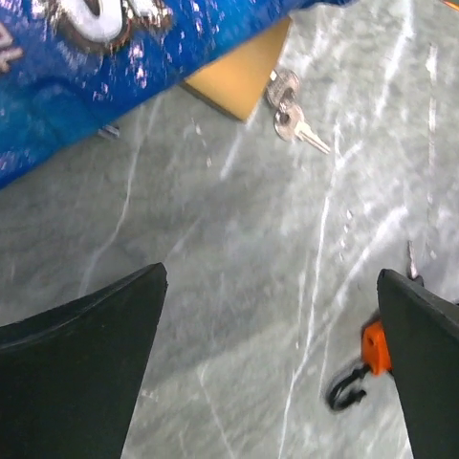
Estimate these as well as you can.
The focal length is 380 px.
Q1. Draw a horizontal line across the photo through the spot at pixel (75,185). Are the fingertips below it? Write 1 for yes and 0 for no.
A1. 1

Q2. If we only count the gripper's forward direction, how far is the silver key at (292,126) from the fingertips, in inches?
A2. 3.8in

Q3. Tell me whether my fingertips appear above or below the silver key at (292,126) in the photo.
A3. below

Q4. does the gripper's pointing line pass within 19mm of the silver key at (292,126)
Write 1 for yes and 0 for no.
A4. 1

